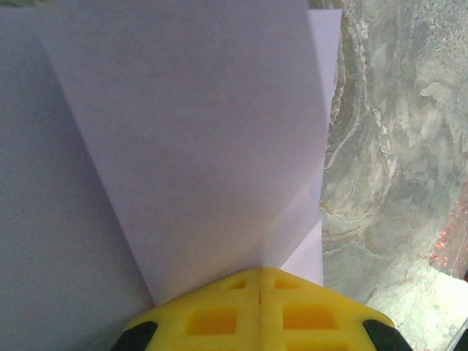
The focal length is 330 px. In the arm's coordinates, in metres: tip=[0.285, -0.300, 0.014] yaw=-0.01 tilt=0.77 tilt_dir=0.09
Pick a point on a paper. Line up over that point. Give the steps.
Paper: at (186, 70)
Where the gripper would land: (253, 283)
Error right in the image ~ -0.017 m
Error up in the image ~ 0.061 m
Image right, in the arm's axes = (cos(yaw), sin(yaw)) = (cos(-0.01), sin(-0.01)) = (1.000, -0.010)
Image up, in the arm's axes = (-sin(yaw), cos(yaw)) = (0.010, 1.000)
Move = error right * image right + error up * image up = -0.017 * (1.000, -0.010) + 0.061 * (0.010, 1.000) = (-0.016, 0.061) m
Goal = tip + move = (0.285, -0.300) + (-0.016, 0.061) = (0.269, -0.239) m
Distance to move = sqrt((-0.016)**2 + 0.061**2) = 0.063 m
Lined up before moving (within 0.02 m)? 0.063 >= 0.02, so no
